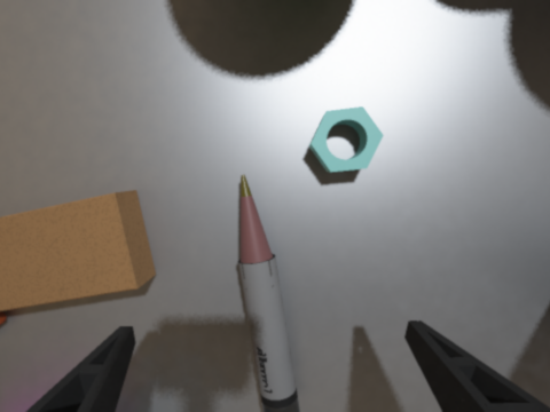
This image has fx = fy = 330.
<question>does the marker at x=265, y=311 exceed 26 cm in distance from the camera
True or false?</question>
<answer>false</answer>
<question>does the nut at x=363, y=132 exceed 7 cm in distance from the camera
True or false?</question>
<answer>true</answer>
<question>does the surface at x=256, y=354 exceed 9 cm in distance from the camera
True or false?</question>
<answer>true</answer>
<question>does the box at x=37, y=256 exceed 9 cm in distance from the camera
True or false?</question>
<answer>true</answer>
